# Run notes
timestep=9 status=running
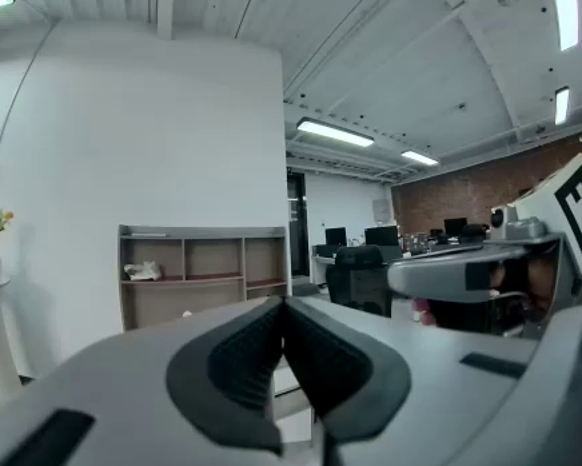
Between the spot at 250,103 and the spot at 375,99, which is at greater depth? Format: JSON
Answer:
{"result": "spot at 375,99"}
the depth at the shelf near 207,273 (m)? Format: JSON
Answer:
{"result_m": 1.11}
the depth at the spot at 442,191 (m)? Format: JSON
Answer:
{"result_m": 4.25}
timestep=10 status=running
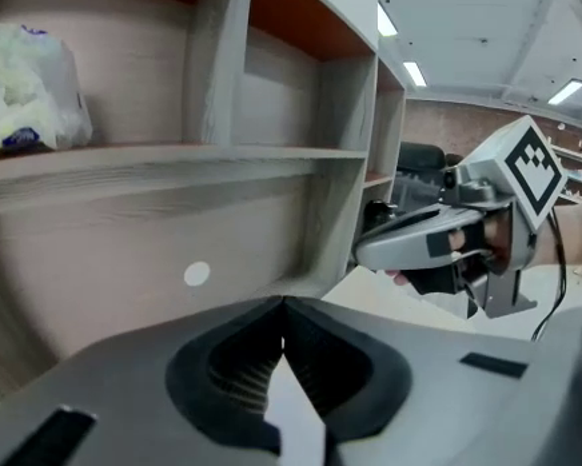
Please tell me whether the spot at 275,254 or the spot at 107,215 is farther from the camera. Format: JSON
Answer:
{"result": "spot at 275,254"}
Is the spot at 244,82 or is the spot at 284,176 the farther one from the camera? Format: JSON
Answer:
{"result": "spot at 284,176"}
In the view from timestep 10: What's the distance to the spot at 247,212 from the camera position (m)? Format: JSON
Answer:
{"result_m": 0.38}
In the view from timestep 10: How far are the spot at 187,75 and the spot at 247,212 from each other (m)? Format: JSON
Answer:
{"result_m": 0.25}
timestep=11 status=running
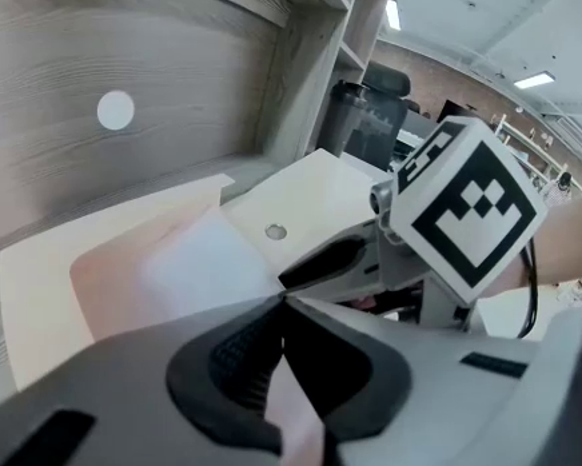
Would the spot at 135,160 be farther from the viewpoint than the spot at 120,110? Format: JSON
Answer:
{"result": true}
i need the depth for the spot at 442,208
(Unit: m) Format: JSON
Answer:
{"result_m": 0.07}
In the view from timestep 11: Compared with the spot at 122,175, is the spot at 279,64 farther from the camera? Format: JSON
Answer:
{"result": true}
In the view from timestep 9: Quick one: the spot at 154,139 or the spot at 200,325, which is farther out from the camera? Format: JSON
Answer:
{"result": "spot at 154,139"}
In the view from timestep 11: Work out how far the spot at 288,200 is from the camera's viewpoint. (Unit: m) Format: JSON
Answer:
{"result_m": 0.31}
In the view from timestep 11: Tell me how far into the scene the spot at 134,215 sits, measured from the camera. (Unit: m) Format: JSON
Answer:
{"result_m": 0.15}
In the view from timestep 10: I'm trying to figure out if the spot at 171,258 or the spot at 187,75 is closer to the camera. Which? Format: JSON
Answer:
{"result": "spot at 187,75"}
